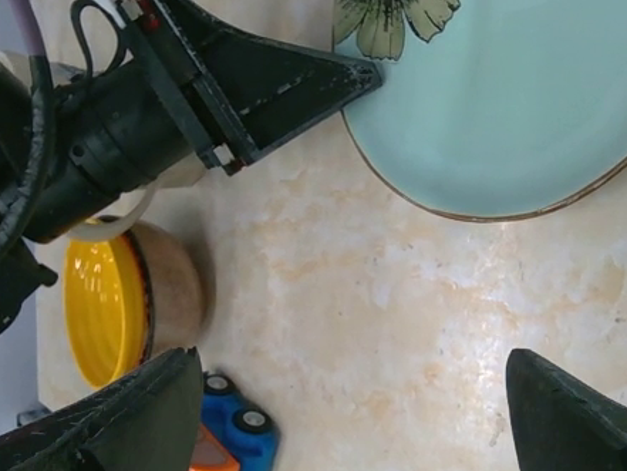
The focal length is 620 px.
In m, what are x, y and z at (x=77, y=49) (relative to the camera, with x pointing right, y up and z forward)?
(-0.234, 0.185, 0.645)

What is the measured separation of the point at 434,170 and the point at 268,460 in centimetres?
24.2

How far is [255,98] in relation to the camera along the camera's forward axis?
1.075 feet

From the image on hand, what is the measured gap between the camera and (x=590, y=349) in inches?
10.60

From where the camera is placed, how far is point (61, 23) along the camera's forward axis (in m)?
0.67

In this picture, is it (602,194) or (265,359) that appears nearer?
(602,194)

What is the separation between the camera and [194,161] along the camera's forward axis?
47.6 centimetres

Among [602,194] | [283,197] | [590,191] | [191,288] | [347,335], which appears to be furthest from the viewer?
[191,288]

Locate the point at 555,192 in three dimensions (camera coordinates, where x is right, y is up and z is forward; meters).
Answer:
(0.103, 0.018, 0.256)

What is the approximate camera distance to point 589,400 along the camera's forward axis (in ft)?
0.33

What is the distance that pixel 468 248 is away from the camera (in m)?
0.32

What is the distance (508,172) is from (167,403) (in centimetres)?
21.3

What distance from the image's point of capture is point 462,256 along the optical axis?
319 millimetres

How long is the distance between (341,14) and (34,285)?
8.78 inches

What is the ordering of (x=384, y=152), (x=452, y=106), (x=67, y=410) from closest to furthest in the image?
1. (x=67, y=410)
2. (x=452, y=106)
3. (x=384, y=152)

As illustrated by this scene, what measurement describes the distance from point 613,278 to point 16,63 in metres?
0.36

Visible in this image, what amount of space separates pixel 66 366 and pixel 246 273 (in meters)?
0.37

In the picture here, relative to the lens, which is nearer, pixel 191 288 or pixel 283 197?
pixel 283 197

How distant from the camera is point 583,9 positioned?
10.28 inches

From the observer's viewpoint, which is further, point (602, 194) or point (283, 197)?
point (283, 197)

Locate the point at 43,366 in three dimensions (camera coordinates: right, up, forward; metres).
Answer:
(-0.326, -0.160, 0.763)

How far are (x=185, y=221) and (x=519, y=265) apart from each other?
0.30m

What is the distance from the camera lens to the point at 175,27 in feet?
1.01
